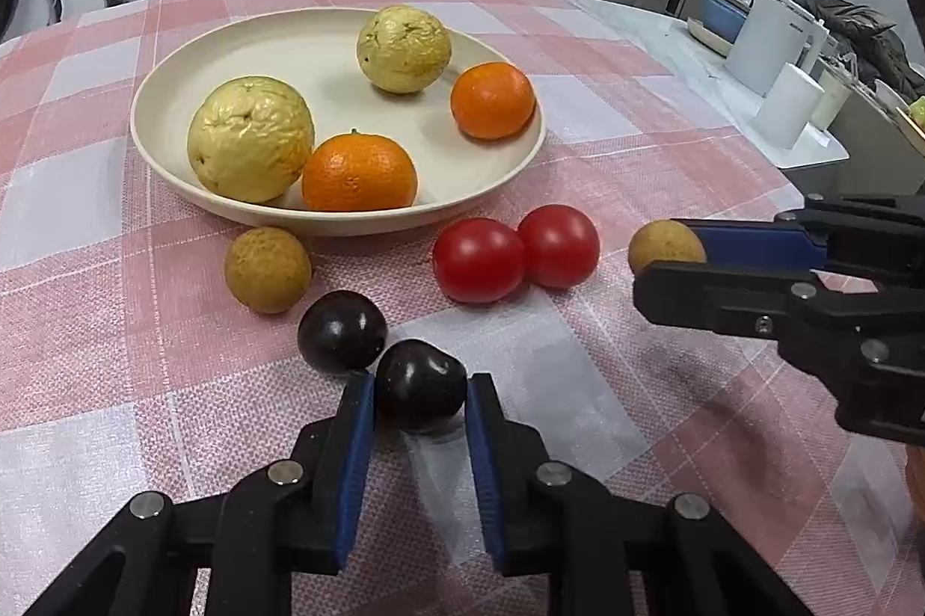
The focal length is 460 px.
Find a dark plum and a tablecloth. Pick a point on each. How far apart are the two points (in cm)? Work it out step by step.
Dark plum: at (419, 385), depth ≈ 11.6 cm
Tablecloth: at (57, 395), depth ≈ 11.2 cm
Difference across the image ≈ 12.0 cm
Depth difference = 11.6 - 11.2 = 0.4 cm
Straight-line distance = √(difference across the image² + depth difference²) = √(12.0² + 0.4²) = 12.0 cm
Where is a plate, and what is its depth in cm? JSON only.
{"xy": [312, 59], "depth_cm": 25.3}
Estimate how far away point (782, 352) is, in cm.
8.7
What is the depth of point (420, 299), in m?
0.16
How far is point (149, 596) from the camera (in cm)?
4.5
